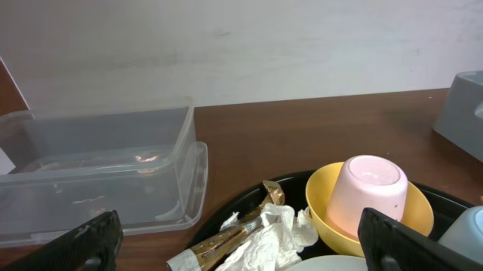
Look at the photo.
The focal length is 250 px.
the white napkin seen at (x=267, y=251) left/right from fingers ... Right: 1.0in
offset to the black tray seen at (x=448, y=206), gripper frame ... Right: 9.4in, down: 4.9in, forward: 5.7in
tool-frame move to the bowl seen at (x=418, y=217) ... Right: 6.8in, down: 4.1in, forward: 4.2in
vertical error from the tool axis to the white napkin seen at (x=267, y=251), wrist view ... Down: 5.0in
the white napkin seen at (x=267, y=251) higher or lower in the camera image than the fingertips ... Lower
